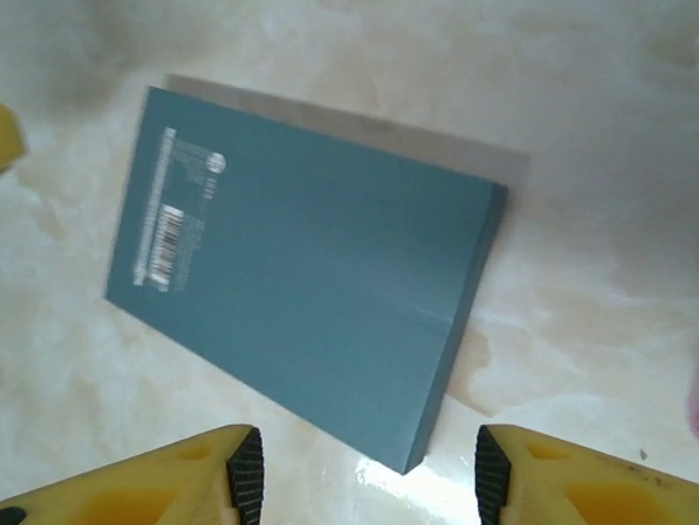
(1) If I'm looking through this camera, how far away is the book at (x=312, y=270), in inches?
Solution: It's 6.9 in away.
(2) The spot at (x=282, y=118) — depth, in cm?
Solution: Roughly 19.7 cm.
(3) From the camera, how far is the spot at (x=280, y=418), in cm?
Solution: Roughly 20.4 cm.
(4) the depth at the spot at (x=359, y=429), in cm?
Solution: Estimated at 17.0 cm.
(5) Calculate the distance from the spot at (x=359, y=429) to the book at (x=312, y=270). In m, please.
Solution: Just about 0.052 m.
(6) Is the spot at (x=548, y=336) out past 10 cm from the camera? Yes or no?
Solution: yes
